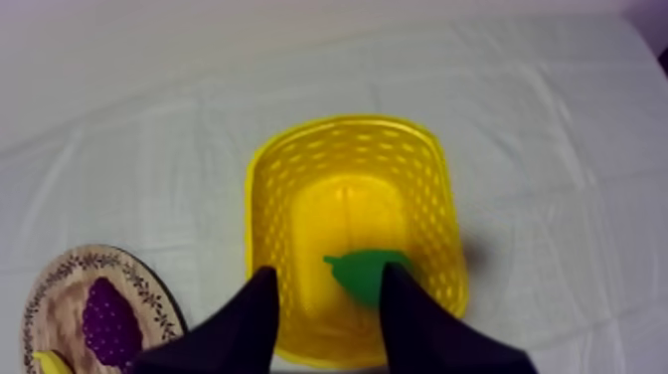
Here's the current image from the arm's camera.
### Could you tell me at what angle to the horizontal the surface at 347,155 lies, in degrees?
~80°

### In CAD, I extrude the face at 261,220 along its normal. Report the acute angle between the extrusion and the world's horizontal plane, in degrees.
~3°

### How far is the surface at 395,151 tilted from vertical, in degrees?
~11°

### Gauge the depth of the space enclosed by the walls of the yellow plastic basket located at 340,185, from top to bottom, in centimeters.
~10 cm

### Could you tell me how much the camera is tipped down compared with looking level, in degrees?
~70°

